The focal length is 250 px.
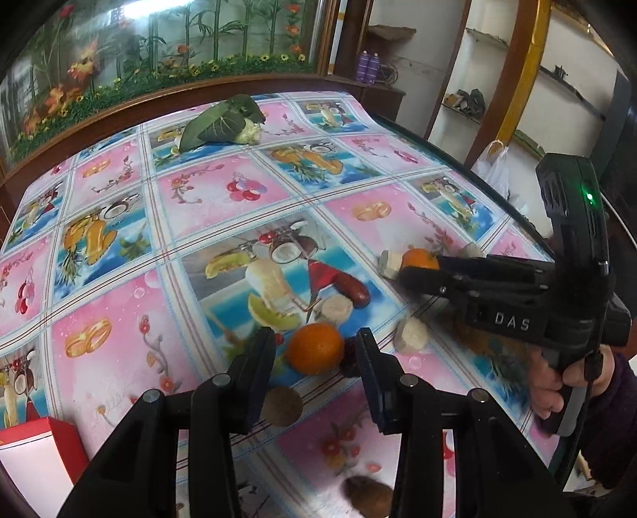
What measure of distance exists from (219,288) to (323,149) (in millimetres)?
266

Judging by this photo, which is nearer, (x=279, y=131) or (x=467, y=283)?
(x=467, y=283)

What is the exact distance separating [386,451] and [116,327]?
19.8cm

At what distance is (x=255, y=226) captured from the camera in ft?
0.688

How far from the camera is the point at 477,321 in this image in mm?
108

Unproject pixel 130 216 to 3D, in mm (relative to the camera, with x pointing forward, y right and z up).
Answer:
(198, -192, 55)

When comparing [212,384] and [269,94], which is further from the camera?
[269,94]

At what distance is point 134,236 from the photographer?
183mm

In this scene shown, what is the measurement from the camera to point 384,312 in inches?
6.89

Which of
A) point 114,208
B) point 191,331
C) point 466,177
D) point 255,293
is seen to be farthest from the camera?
point 466,177

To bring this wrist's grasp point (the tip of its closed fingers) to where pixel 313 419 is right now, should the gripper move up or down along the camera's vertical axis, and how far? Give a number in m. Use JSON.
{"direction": "down", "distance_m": 0.051}

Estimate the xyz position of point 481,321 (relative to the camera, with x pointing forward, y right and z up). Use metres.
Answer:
(0.106, 0.088, -0.027)

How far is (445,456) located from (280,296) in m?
0.163

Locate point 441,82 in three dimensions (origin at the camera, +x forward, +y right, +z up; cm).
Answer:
(100.6, 75.6, 112.7)

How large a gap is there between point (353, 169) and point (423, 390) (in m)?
0.296

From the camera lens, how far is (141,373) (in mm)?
118

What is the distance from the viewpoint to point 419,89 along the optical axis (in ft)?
3.804

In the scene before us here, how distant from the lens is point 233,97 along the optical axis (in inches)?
10.77

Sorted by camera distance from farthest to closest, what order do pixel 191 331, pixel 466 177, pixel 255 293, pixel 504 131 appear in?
pixel 504 131, pixel 466 177, pixel 255 293, pixel 191 331

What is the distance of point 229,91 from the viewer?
857 mm

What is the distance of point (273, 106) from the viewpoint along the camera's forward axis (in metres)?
0.387

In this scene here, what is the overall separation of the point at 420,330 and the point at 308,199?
165 millimetres

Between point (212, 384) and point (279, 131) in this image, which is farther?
point (279, 131)

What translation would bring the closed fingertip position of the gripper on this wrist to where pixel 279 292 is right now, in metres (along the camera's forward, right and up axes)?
(0.042, -0.025, 0.019)

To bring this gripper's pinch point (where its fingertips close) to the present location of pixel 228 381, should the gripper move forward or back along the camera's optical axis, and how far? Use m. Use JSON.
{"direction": "back", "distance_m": 0.061}

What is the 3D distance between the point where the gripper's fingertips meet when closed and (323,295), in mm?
49

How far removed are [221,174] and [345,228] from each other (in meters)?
0.159
